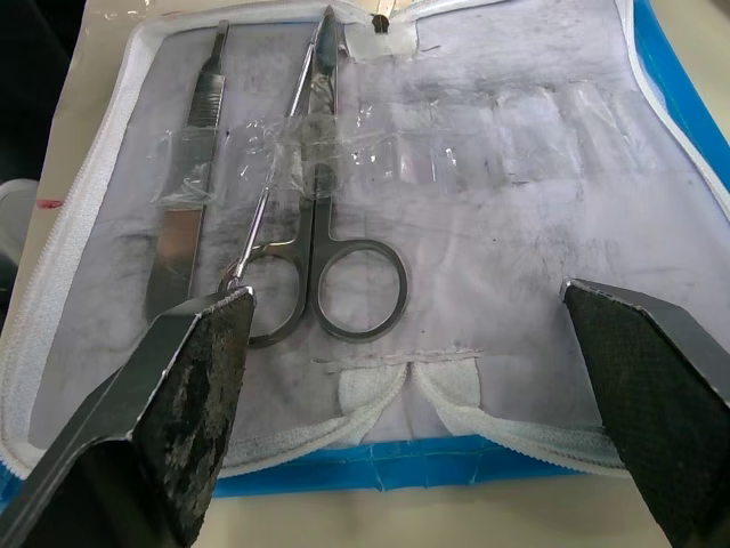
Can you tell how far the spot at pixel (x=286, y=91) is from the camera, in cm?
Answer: Approximately 14.7cm.
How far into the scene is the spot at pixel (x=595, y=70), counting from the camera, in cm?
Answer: 13.7cm or so.
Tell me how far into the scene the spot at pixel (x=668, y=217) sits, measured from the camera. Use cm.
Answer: It's 10.8cm away.
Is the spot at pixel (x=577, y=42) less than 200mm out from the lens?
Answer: Yes.
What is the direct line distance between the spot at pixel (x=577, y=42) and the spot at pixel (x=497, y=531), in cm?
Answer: Around 14.4cm.
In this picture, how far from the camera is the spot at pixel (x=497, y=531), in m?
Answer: Estimated at 0.083m.
